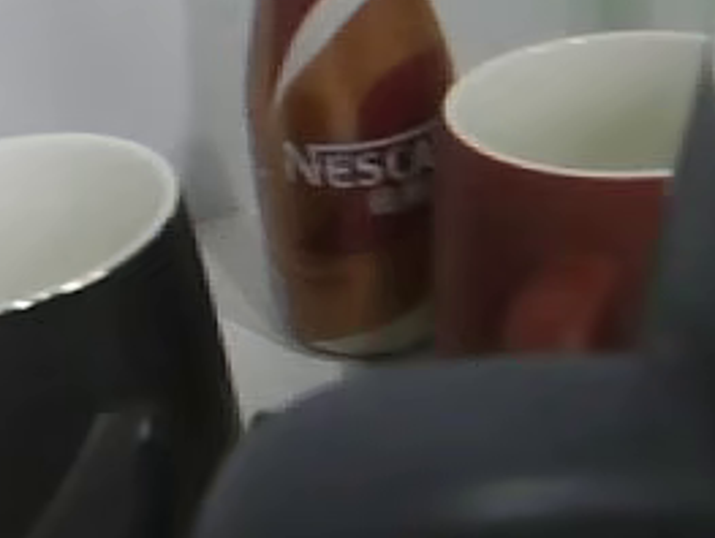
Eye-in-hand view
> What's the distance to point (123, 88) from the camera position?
~41.6 centimeters
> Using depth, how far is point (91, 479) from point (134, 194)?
~18.6 centimeters
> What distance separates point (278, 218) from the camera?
~35.3 centimeters
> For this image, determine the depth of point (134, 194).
~28.3 centimeters
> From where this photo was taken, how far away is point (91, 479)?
~10.1 centimeters
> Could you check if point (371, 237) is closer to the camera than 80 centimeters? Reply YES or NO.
YES
